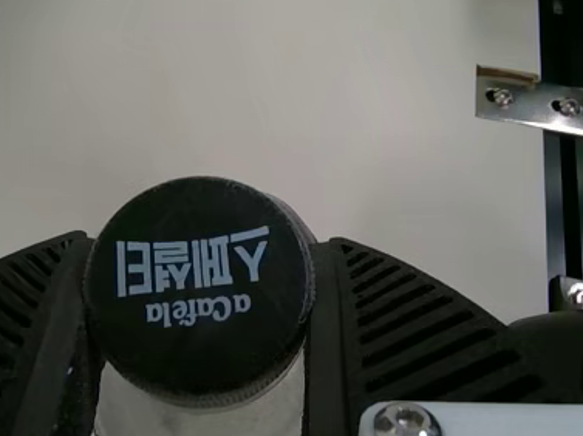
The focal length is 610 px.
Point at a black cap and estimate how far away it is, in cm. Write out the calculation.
Location: (198, 277)
Edges: (88, 262), (307, 316)
Apparent size = √((307 − 88)² + (316 − 262)²) = 226 px
Real size ≈ 3.9 cm
Depth = focal length × real size / apparent size = 610 × 3.9 / 226 = 10.5 cm
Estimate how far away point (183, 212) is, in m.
0.110
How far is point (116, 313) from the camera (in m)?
0.102
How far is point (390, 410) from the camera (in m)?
0.070
